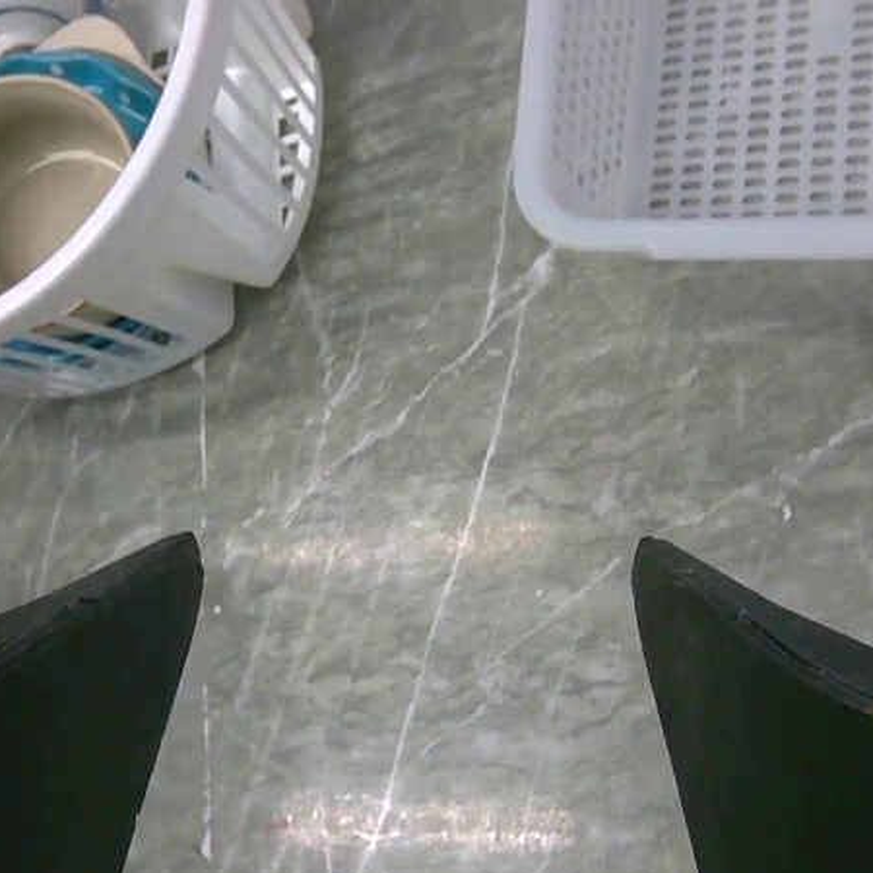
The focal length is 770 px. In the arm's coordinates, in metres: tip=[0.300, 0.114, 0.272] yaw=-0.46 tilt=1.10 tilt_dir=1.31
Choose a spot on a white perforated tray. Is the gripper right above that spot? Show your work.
White perforated tray: pixel (693, 127)
Where the gripper would land: (621, 586)
Offset right in the picture ~ 0.049 m
Offset up in the picture ~ 0.245 m
Picture right, in the arm's axes = (cos(yaw), sin(yaw)) = (cos(-0.46), sin(-0.46)) = (0.896, -0.444)
Picture up, in the arm's axes = (-sin(yaw), cos(yaw)) = (0.444, 0.896)
Move = offset right * picture right + offset up * picture up = 0.049 * (0.896, -0.444) + 0.245 * (0.444, 0.896) = (0.153, 0.198) m
Target = tip + move = (0.300, 0.114) + (0.153, 0.198) = (0.453, 0.312) m
Length of the move = sqrt(0.153**2 + 0.198**2) = 0.250 m
Lined up (within 0.02 m)? 0.250 >= 0.02, so no
